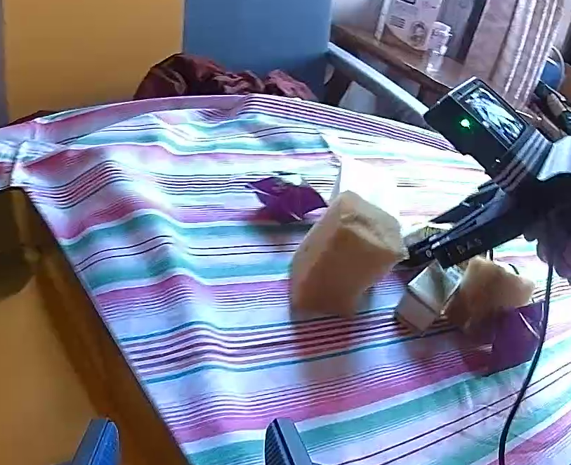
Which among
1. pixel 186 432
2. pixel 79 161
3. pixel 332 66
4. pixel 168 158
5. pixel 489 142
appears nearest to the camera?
pixel 186 432

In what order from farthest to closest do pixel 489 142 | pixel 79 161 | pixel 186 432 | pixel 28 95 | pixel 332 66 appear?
1. pixel 332 66
2. pixel 28 95
3. pixel 79 161
4. pixel 489 142
5. pixel 186 432

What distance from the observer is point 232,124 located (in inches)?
19.09

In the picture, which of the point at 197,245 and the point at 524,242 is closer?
the point at 197,245

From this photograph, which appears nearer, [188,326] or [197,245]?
[188,326]

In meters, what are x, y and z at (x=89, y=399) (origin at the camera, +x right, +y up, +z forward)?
(-0.100, -0.085, 0.193)

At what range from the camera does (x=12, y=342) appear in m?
0.205

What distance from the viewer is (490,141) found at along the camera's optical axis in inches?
9.92

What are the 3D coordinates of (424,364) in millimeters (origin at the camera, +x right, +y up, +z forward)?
(101, -87, 283)

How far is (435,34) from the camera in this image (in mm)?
1249

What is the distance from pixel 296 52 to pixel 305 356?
0.882m

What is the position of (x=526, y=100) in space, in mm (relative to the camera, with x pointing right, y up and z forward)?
(1027, 583, 1558)

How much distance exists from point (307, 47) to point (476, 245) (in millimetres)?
845

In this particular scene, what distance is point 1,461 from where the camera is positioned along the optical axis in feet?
0.500

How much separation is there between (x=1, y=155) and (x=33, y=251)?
6.23 inches

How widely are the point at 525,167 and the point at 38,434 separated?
0.317 meters

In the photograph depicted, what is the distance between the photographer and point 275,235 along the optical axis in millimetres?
349

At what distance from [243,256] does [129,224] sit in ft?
0.282

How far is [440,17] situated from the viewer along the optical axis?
1.444m

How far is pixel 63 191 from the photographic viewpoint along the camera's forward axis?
330 mm

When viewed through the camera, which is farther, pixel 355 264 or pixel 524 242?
pixel 524 242

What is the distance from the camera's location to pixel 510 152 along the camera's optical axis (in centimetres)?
24.5

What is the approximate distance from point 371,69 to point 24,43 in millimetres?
748
